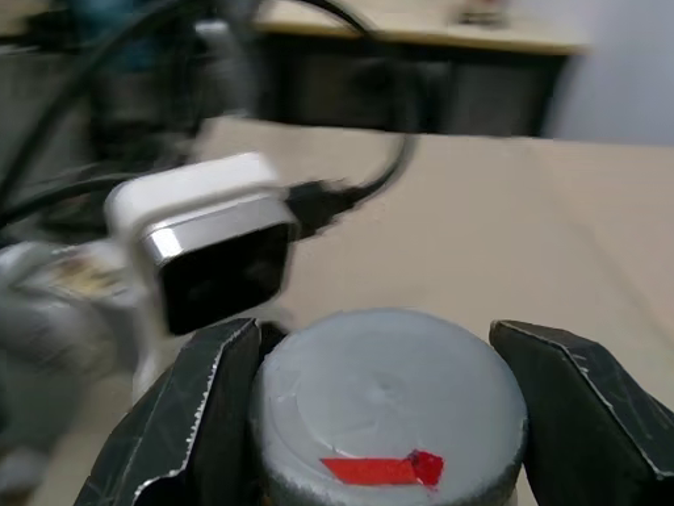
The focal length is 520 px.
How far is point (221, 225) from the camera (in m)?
0.140
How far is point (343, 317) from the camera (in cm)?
9.6
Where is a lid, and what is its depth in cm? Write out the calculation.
Position in the image: (382, 406)
Edges: (254, 401), (520, 471)
Apparent span = sqrt((520 - 254)**2 + (471 - 401)**2) = 275 px
Actual span ~ 4.0 cm
Distance from the camera = focal length * actual span / apparent span = 520 * 4.0 / 275 = 7.6 cm
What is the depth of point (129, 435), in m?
0.063
